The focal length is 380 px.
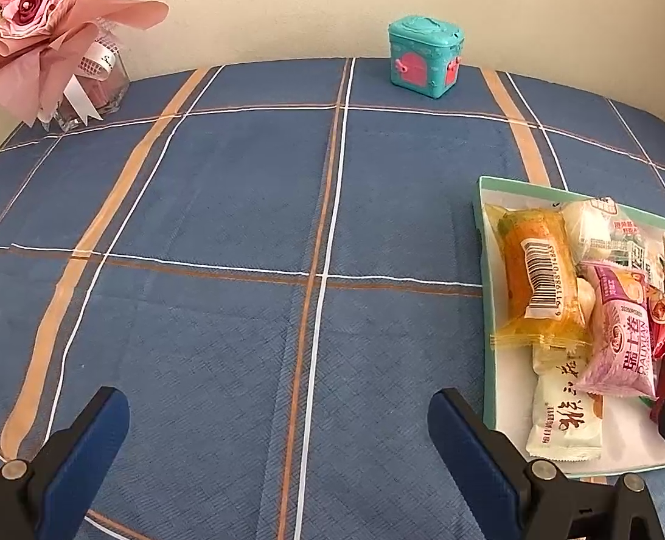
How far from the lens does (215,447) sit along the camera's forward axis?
20.9 cm

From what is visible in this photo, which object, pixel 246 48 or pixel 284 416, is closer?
pixel 284 416

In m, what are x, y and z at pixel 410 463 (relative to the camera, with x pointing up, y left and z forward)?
(-0.115, -0.051, 0.201)

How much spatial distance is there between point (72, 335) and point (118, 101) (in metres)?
0.413

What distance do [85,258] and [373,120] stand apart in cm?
33.1

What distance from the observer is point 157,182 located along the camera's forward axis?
0.354m

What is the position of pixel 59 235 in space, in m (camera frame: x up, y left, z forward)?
(0.041, 0.288, 0.320)

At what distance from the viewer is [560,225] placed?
219 millimetres

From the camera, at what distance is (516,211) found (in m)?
0.236

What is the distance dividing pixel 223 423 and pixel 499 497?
0.193 m

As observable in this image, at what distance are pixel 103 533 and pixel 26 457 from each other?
96 millimetres

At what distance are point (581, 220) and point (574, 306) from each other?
0.095 m

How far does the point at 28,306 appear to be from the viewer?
0.270 meters

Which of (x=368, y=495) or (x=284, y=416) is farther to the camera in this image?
(x=284, y=416)

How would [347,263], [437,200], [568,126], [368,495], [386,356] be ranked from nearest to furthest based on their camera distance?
1. [368,495]
2. [386,356]
3. [347,263]
4. [437,200]
5. [568,126]

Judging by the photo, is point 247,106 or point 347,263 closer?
point 347,263

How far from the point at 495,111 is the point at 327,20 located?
0.945 ft

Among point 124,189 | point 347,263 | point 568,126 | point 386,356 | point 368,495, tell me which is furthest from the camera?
point 568,126

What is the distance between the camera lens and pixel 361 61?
0.486 meters

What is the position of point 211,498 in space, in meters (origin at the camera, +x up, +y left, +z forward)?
(-0.140, 0.070, 0.189)

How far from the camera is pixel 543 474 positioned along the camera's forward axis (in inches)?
2.60

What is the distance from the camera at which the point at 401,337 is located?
251 mm

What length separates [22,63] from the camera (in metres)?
0.292
